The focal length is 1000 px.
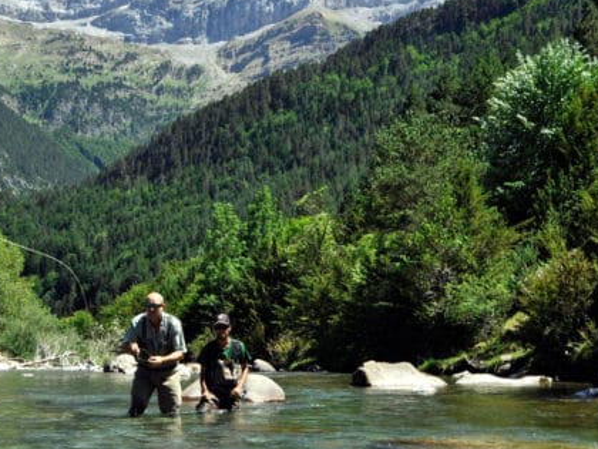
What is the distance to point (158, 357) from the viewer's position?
21.3 metres

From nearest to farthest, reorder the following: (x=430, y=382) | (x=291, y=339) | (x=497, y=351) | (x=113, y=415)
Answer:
1. (x=113, y=415)
2. (x=430, y=382)
3. (x=497, y=351)
4. (x=291, y=339)

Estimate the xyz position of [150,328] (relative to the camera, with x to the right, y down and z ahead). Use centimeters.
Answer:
(-317, 222, 2133)

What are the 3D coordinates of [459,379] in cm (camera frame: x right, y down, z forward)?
(690, 668, 4283)

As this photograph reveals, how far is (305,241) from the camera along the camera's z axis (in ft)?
259

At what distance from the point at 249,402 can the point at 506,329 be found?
22.8 m

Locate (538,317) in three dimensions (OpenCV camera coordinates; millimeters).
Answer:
(10238, 3950, 42407)

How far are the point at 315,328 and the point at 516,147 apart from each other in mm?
18431

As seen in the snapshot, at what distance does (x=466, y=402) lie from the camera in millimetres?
29940

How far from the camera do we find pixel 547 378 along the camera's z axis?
40159 millimetres

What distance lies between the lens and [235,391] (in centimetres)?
2323

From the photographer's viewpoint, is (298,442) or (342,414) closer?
(298,442)

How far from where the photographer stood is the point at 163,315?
69.1 feet

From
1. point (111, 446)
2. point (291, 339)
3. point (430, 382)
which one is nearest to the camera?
point (111, 446)

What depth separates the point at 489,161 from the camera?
71482 millimetres

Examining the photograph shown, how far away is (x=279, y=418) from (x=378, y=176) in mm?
51415

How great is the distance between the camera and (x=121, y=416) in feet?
84.7

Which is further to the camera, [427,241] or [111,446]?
[427,241]

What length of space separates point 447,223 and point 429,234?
5.49 feet

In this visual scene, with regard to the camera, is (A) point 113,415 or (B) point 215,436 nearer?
(B) point 215,436

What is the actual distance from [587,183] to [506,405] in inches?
1185

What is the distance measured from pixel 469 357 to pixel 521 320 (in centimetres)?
320

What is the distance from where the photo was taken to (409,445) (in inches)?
757
